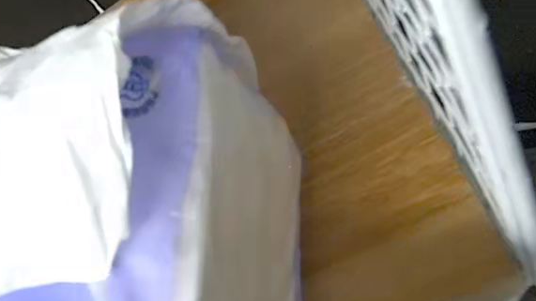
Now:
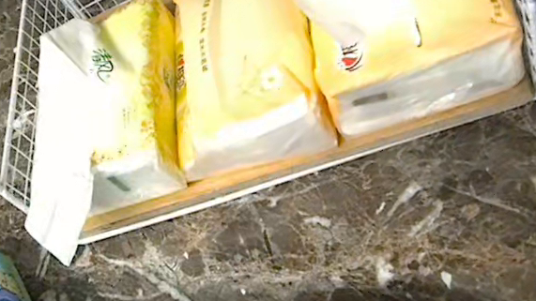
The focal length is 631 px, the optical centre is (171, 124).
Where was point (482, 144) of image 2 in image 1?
out of view
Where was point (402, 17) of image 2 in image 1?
out of view
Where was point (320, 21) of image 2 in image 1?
out of view
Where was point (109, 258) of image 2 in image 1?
out of view
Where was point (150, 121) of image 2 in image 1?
out of view
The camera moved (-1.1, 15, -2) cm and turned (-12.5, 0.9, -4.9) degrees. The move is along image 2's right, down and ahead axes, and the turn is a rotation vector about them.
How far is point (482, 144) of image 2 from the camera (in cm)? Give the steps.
Same point in image 1: out of view, so can't triangulate
Depth by eye ≈ 33.9 cm
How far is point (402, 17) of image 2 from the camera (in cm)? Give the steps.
Same point in image 1: out of view, so can't triangulate
Depth by eye ≈ 31.9 cm
